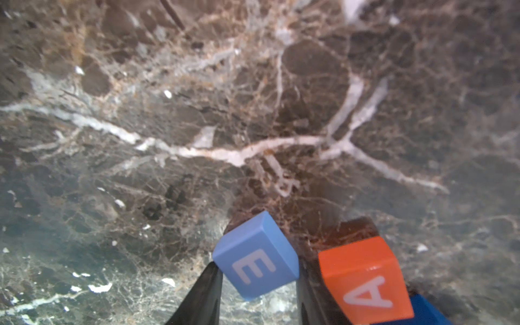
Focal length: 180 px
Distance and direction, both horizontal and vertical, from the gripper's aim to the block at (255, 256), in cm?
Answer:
0.1 to the left; 2.0 up
